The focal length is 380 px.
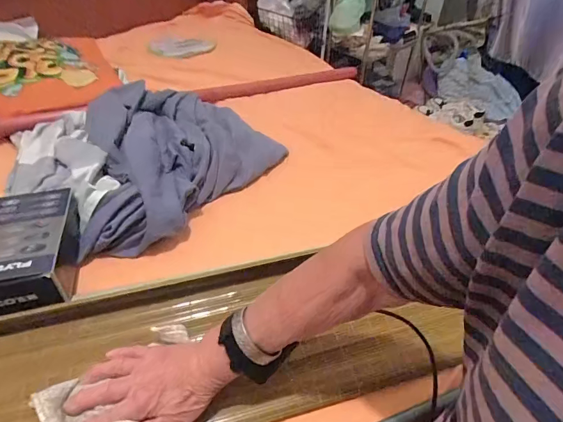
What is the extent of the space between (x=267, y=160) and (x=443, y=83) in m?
1.176

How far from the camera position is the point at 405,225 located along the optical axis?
0.286 m

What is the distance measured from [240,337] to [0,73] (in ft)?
2.872

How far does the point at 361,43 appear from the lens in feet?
4.295

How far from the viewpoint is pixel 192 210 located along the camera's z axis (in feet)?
2.296

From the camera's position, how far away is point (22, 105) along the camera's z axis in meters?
0.844

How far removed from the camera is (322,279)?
1.133ft

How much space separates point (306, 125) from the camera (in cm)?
113.1

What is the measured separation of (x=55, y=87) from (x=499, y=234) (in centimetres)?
95.5

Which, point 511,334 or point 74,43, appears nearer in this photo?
point 511,334

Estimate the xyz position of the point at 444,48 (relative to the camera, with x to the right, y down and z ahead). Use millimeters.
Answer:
(706, -706, 1662)

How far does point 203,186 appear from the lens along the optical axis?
0.707 meters

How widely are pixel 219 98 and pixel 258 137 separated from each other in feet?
0.936

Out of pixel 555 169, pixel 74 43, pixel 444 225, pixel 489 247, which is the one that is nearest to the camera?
pixel 555 169

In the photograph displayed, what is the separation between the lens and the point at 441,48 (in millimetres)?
1654

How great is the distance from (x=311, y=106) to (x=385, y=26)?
53.3 centimetres

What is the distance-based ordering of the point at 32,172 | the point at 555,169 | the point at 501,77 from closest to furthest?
the point at 555,169 → the point at 32,172 → the point at 501,77

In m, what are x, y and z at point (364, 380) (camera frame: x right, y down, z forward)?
(0.102, 0.207, 0.466)

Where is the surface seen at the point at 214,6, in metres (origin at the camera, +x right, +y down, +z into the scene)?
(-0.265, -0.813, 1.521)

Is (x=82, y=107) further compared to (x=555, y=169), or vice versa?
(x=82, y=107)

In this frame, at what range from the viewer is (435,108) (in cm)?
147.0

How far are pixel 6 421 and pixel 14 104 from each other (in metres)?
0.690

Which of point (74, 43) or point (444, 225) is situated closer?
point (444, 225)
